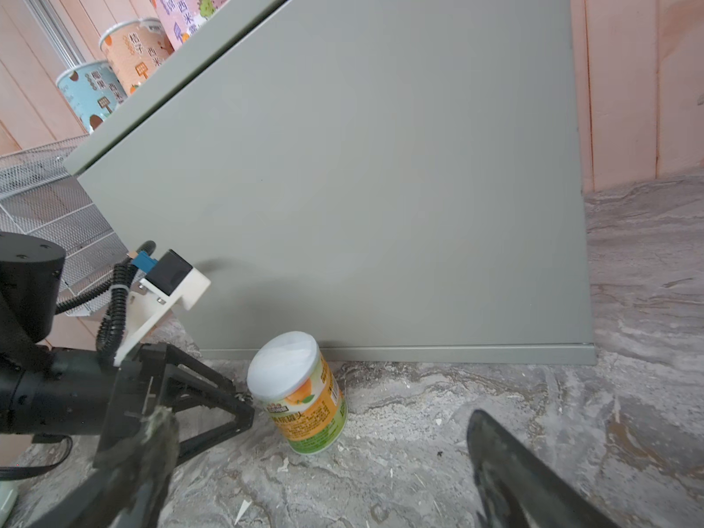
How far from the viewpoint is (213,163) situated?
28.3 centimetres

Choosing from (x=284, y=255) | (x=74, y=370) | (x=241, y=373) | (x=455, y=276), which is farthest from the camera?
(x=241, y=373)

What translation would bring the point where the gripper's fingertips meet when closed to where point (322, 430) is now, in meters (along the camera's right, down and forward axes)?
(-0.018, 0.099, 0.187)

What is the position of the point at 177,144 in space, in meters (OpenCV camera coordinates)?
(-0.181, -0.116, 0.283)

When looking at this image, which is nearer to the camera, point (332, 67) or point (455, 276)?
point (332, 67)

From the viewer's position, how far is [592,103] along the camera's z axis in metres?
0.469

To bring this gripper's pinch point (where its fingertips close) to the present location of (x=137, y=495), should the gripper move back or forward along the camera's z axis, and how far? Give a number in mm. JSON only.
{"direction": "back", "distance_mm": 24}

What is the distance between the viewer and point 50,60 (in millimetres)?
611

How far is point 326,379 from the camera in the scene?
28.5 cm

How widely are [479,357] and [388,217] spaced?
6.44 inches

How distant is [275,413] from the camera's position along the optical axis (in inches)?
10.41

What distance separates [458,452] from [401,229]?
17.6 centimetres

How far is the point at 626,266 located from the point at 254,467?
0.439 meters

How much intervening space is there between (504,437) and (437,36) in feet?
0.656

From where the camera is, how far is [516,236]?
235 millimetres

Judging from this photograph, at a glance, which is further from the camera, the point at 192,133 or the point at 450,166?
the point at 192,133

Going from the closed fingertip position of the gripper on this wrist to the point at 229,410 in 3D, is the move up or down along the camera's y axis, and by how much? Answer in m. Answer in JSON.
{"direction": "down", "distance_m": 0.060}

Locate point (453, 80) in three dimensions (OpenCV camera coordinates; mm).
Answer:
(63, -109, 194)

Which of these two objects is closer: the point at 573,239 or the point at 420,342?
the point at 573,239

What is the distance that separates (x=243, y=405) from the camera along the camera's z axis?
227mm

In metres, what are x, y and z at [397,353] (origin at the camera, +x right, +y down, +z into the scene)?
(0.049, 0.094, 0.341)

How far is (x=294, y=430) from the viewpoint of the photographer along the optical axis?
27.4 centimetres

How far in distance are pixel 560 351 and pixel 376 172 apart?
0.214 m

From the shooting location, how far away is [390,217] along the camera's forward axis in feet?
0.844

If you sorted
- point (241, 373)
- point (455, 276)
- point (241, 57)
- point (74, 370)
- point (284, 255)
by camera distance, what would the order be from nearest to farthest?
point (74, 370), point (241, 57), point (455, 276), point (284, 255), point (241, 373)

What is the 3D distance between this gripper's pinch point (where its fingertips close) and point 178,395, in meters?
0.149

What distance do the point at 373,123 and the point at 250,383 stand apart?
0.784 ft
